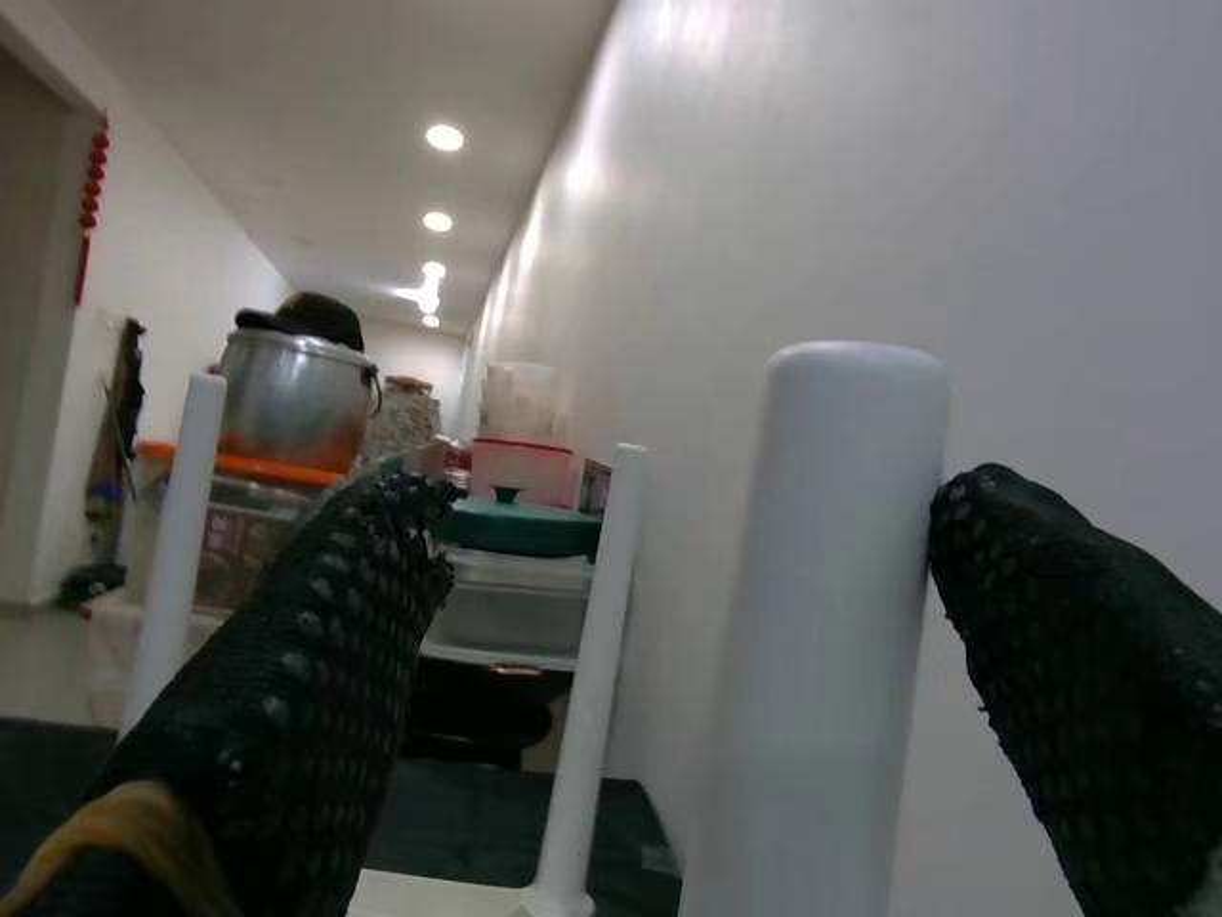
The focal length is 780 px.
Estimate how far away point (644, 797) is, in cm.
91.1
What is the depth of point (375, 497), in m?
0.087
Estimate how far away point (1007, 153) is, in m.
0.501
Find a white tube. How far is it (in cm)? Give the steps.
Location: (804, 765)
Endpoints: (729, 624), (917, 647)
Size in pixels = √((917 - 729)² + (647 - 624)²) = 189 px
True size ≈ 2.3 cm
Depth = focal length · true size / size in pixels = 780 · 2.3 / 189 = 9.5 cm
